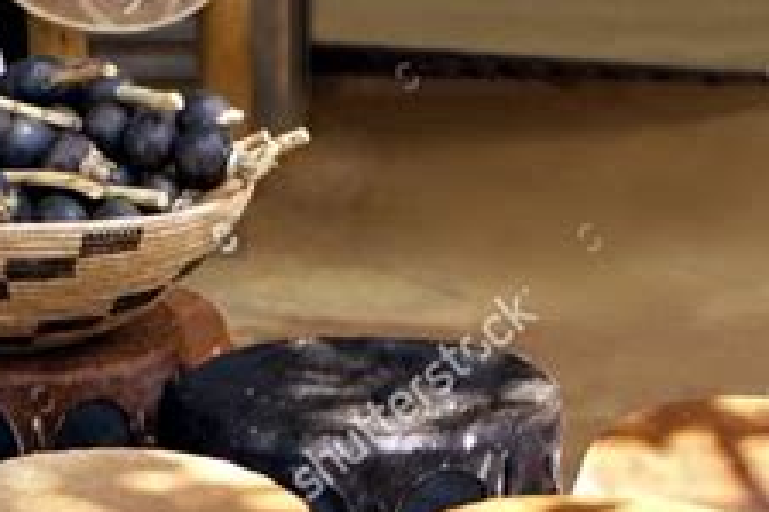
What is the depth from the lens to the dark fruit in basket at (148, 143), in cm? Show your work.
Edges: (148, 112), (148, 173)
Physical size across the line of sight ≈ 7.5 cm
Size in pixels = 173 − 112 = 61 px
Focal length ≈ 2520 px
Depth = focal length × physical size / size in pixels = 2520 × 7.5 / 61 = 309.8 cm
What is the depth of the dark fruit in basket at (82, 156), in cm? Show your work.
Edges: (44, 157), (116, 172)
Physical size across the line of sight ≈ 8.7 cm
Size in pixels = √((116 − 44)² + (172 − 157)²) = 74 px
Depth = focal length × physical size / size in pixels = 2520 × 8.7 / 74 = 296.3 cm
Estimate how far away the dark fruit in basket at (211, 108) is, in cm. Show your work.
Edges: (181, 109), (244, 118)
Physical size across the line of sight ≈ 7.9 cm
Size in pixels = √((244 − 181)² + (118 − 109)²) = 64 px
Depth = focal length × physical size / size in pixels = 2520 × 7.9 / 64 = 311.1 cm
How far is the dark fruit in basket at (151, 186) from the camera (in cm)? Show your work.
Edges: (115, 185), (176, 184)
Physical size across the line of sight ≈ 7.5 cm
Size in pixels = √((176 − 115)² + (185 − 184)²) = 61 px
Depth = focal length × physical size / size in pixels = 2520 × 7.5 / 61 = 309.8 cm
